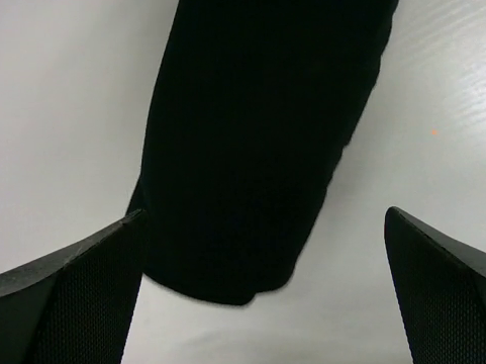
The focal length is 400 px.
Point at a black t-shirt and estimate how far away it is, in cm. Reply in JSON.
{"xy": [263, 107], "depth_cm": 23.4}
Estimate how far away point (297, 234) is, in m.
0.262
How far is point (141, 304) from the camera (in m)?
0.333
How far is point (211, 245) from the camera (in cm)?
27.3
